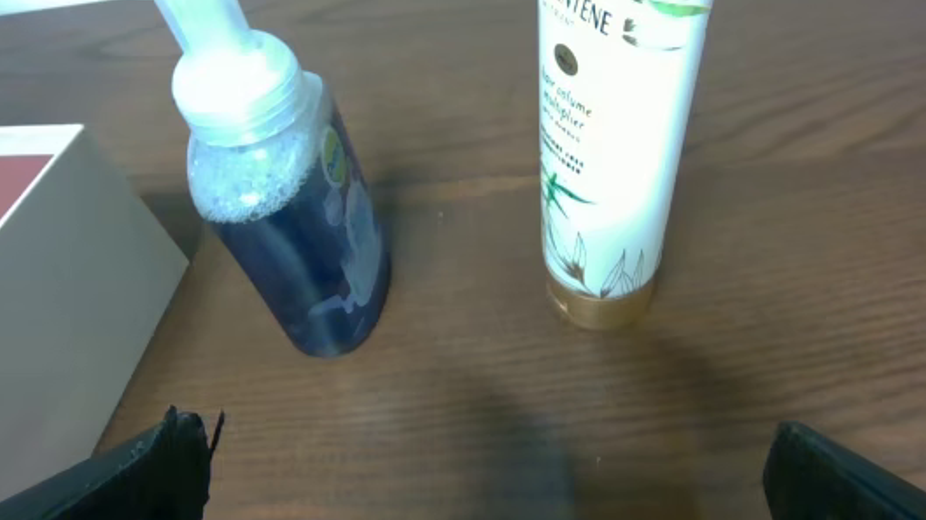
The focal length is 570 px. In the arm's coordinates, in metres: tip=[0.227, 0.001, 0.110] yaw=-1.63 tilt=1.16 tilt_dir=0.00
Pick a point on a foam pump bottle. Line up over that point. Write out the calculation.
Foam pump bottle: at (273, 174)
Where the gripper would land: below the image
Offset right in the image ≈ -0.075 m
Offset up in the image ≈ 0.109 m
Image right, in the arm's axes = (cos(yaw), sin(yaw)) = (cos(-1.63), sin(-1.63)) = (-0.059, -0.998)
Image up, in the arm's axes = (-sin(yaw), cos(yaw)) = (0.998, -0.059)
Move = offset right × image right + offset up × image up = -0.075 × (-0.059, -0.998) + 0.109 × (0.998, -0.059) = (0.113, 0.068) m
Target = tip + move = (0.227, 0.001) + (0.113, 0.068) = (0.340, 0.069) m
Distance to move = √(0.113² + 0.068²) = 0.132 m
Lined up before the move (within 0.02 m)? 0.132 ≥ 0.02, so no
